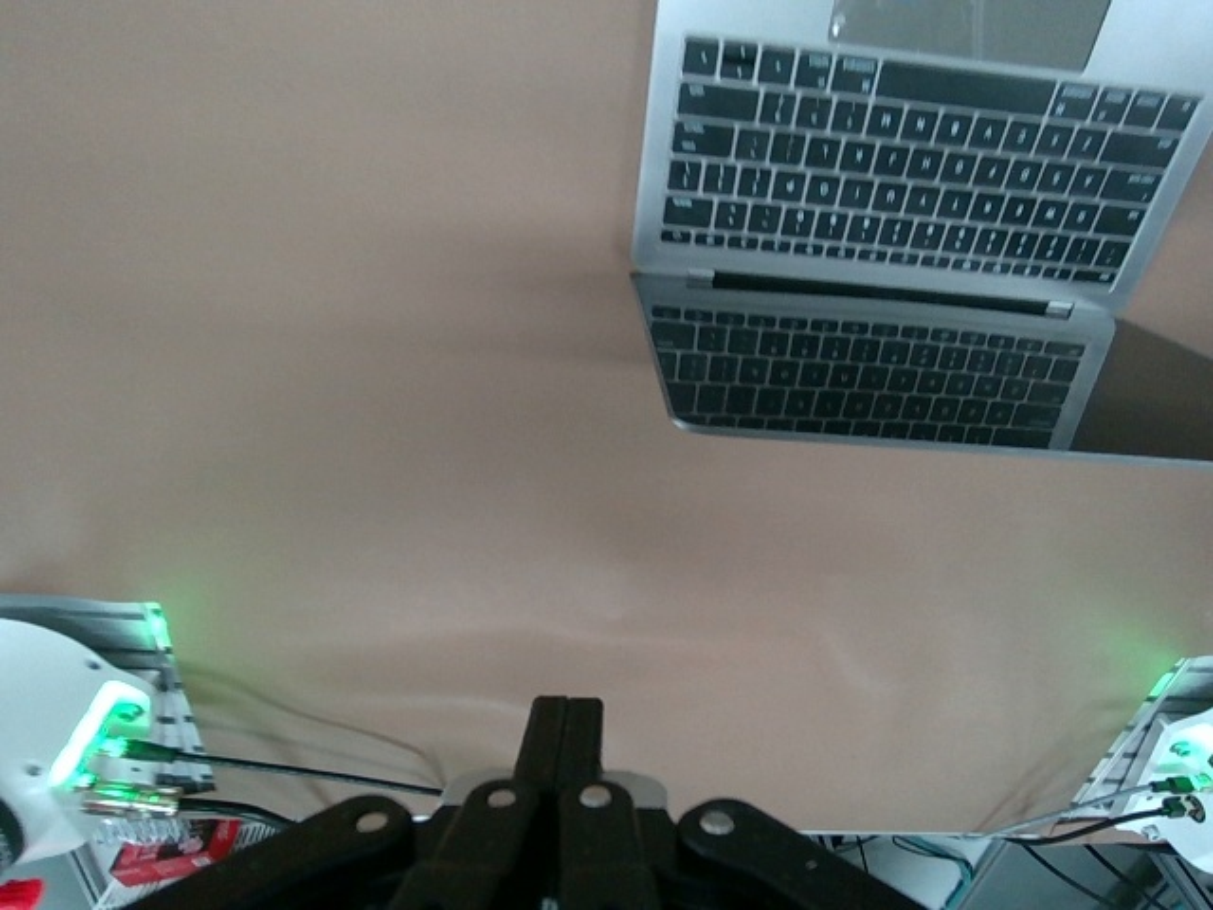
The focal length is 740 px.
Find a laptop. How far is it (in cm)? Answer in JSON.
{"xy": [906, 203], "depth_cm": 39.9}
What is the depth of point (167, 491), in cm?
47.8
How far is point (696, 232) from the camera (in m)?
0.402
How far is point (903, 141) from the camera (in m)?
0.382
